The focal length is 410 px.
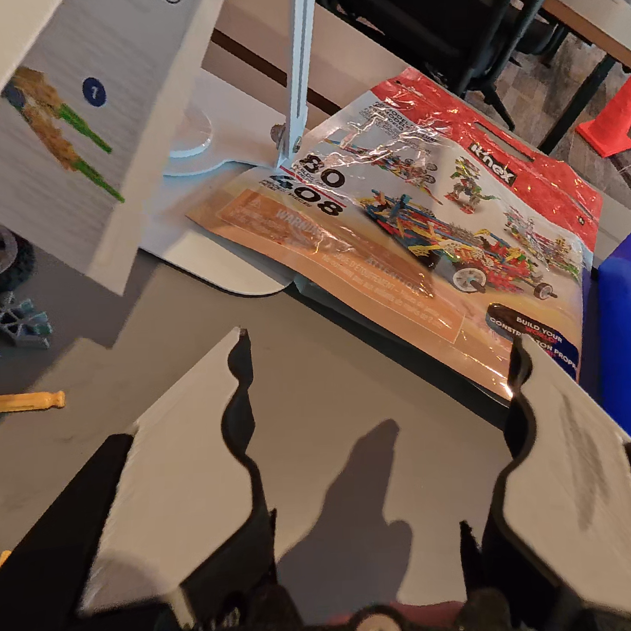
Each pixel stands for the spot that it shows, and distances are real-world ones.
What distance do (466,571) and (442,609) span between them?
0.073ft

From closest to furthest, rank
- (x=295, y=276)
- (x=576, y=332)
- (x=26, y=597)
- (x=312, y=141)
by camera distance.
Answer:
(x=26, y=597)
(x=295, y=276)
(x=576, y=332)
(x=312, y=141)

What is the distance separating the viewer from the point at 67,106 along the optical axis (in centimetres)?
14.2

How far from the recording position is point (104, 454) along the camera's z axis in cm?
8.8

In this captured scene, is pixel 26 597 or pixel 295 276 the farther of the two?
pixel 295 276

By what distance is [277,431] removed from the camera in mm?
188

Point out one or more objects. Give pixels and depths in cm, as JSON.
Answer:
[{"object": "printed toy-kit bag", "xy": [422, 224], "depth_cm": 30.2}, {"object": "white instruction sheet", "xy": [22, 42], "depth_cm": 8.3}, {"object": "white stand", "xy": [300, 16], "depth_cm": 20.1}]

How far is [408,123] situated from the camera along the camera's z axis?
386 millimetres

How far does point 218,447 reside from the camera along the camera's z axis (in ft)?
0.282

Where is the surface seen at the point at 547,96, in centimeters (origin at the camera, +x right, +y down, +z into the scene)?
(154.0, -142.3, 274.6)

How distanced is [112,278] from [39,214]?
28mm

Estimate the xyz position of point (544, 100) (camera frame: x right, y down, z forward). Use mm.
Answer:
(1494, -1378, 2699)

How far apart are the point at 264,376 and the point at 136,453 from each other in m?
0.118

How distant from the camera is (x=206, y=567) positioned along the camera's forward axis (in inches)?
2.43

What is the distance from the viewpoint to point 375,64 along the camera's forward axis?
449 mm

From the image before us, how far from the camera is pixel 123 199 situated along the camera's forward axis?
5.77 inches

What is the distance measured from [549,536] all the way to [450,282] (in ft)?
0.694

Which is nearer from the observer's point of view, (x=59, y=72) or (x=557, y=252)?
(x=59, y=72)
